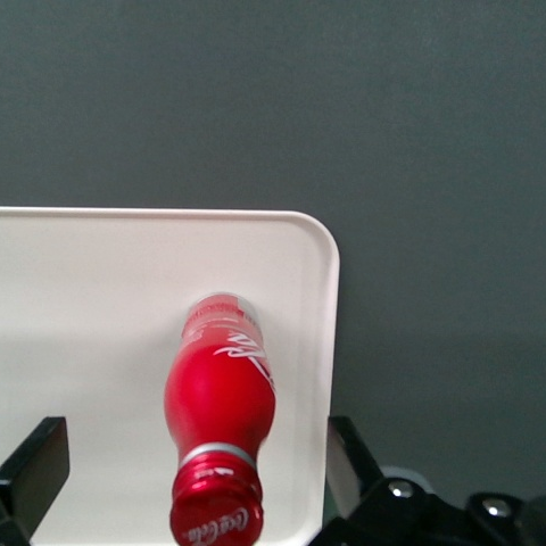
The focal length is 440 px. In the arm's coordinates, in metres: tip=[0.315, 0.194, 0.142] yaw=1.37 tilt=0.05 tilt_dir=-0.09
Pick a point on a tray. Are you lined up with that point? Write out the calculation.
Tray: pixel (23, 330)
Going straight down, the gripper lands at: (192, 424)
Offset right in the picture ≈ -0.128 m
Offset up in the picture ≈ -0.011 m (measured parallel to the ground, though from here the point appears above the landing spot)
Picture right, in the arm's axes = (cos(yaw), sin(yaw)) = (cos(1.37), sin(1.37)) = (0.199, 0.980)
Picture up, in the arm's axes = (-sin(yaw), cos(yaw)) = (-0.980, 0.199)
Move = offset right × picture right + offset up × picture up = -0.128 × (0.199, 0.980) + (-0.011) × (-0.980, 0.199) = (-0.015, -0.128) m
Goal = tip + move = (0.315, 0.194) + (-0.015, -0.128) = (0.300, 0.066) m
Length of the move = √((-0.015)² + (-0.128)²) = 0.129 m
Lined up (within 0.02 m)? 0.129 ≥ 0.02, so no
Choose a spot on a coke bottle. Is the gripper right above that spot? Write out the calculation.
Coke bottle: pixel (217, 411)
Going straight down, the gripper lands at: (192, 424)
Offset right in the picture ≈ 0.009 m
Offset up in the picture ≈ 0.002 m
Picture right, in the arm's axes = (cos(yaw), sin(yaw)) = (cos(1.37), sin(1.37)) = (0.199, 0.980)
Picture up, in the arm's axes = (-sin(yaw), cos(yaw)) = (-0.980, 0.199)
Move = offset right × picture right + offset up × picture up = 0.009 × (0.199, 0.980) + 0.002 × (-0.980, 0.199) = (0.000, 0.009) m
Goal = tip + move = (0.315, 0.194) + (0.000, 0.009) = (0.315, 0.203) m
Length of the move = √(0.000² + 0.009²) = 0.009 m
Lined up (within 0.02 m)? 0.009 < 0.02, so yes
